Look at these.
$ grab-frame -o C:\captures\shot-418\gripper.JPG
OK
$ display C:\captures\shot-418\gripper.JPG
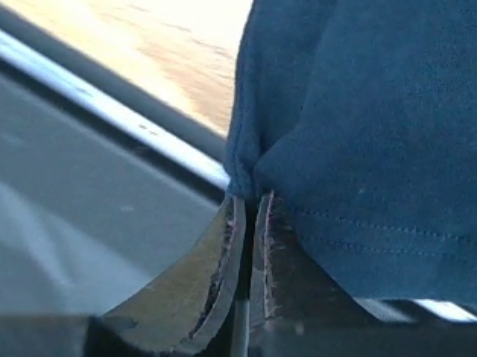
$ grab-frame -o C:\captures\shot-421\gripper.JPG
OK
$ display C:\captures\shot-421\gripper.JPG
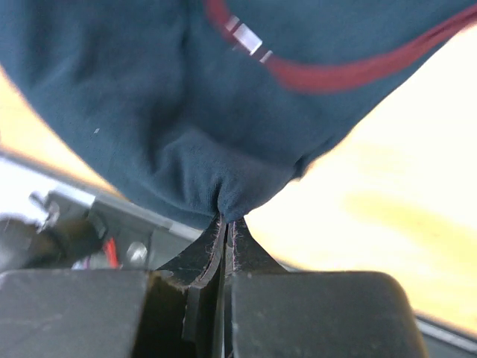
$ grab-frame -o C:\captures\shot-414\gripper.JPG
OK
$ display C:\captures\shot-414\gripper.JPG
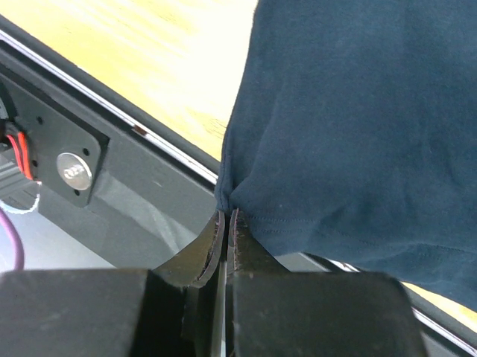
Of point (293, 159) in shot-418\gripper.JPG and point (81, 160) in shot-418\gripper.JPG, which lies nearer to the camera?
point (293, 159) in shot-418\gripper.JPG
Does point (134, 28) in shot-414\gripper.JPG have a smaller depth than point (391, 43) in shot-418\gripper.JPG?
No
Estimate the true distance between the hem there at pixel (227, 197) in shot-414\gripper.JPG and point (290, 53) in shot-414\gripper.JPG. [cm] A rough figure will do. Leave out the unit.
7
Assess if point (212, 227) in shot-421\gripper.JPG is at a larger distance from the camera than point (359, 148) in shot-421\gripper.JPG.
No
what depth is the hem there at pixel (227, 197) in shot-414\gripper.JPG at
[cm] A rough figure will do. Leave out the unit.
15
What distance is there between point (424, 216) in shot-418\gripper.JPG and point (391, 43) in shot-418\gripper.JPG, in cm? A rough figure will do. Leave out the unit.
4
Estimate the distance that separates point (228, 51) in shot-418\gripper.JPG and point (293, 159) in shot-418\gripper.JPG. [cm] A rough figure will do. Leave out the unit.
4
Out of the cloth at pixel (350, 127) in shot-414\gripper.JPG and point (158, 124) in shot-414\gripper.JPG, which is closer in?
cloth at pixel (350, 127) in shot-414\gripper.JPG
